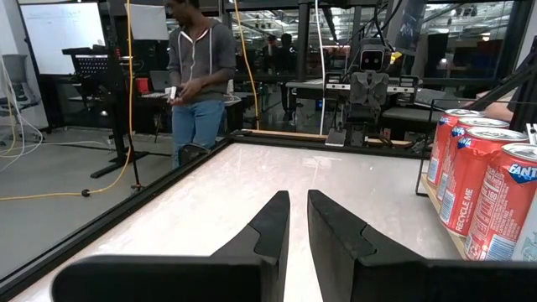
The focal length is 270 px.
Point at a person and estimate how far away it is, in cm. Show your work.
Position in the image: (197, 75)
Endpoints: (172, 83), (227, 83)
Apparent size = 227 − 172 = 55 px
Physical size ≈ 39.4 cm
Distance from the camera = focal length × physical size ÷ apparent size = 270 × 39.4 ÷ 55 = 193.4 cm
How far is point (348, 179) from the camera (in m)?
0.577
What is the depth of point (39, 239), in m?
1.667
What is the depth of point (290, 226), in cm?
41.7
